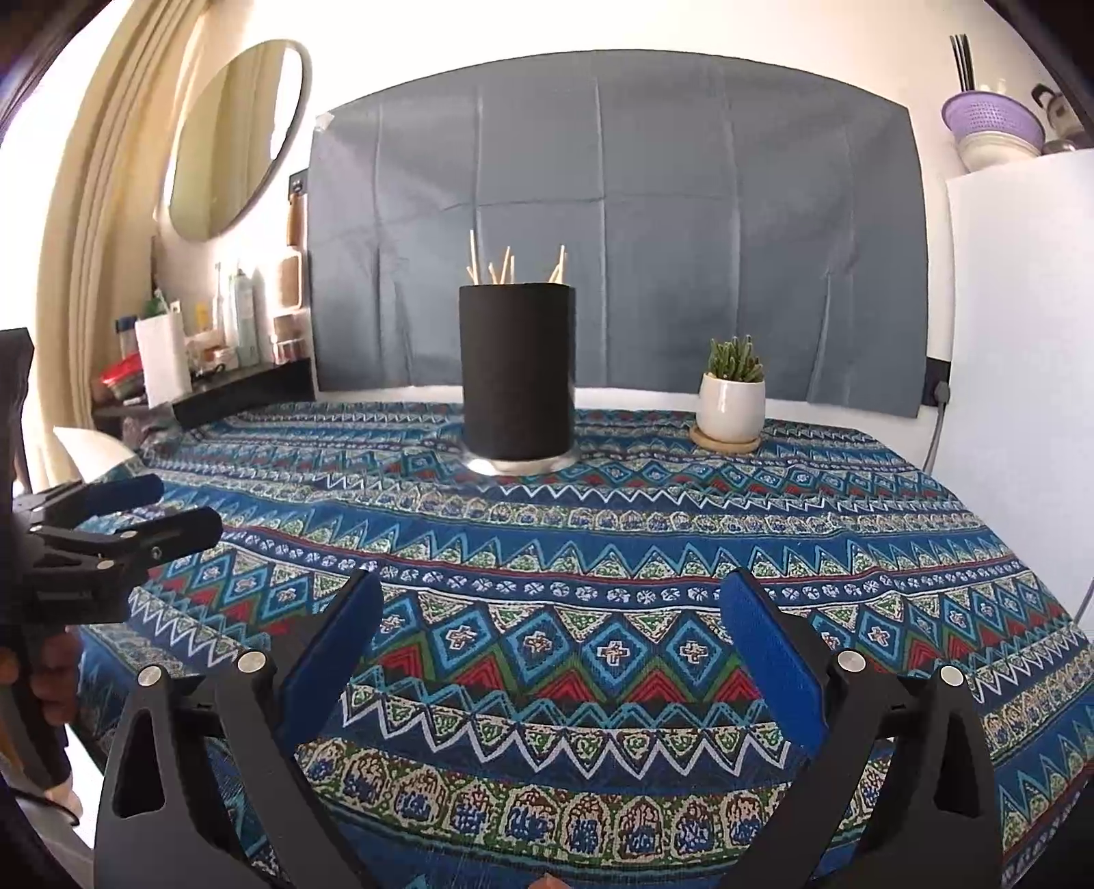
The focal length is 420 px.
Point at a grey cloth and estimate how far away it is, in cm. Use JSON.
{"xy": [712, 195], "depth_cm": 51.6}
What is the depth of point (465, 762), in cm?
11.9
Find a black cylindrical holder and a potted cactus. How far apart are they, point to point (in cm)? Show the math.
Black cylindrical holder: pixel (514, 328), depth ≈ 33.1 cm
Potted cactus: pixel (731, 393), depth ≈ 39.9 cm
Gap in the image plane ≈ 21.8 cm
Depth gap = 39.9 - 33.1 = 6.8 cm
Total distance = √(gap in the image plane² + depth gap²) = √(21.8² + 6.8²) = 22.8 cm
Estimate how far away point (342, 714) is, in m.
0.132
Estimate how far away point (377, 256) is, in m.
0.660
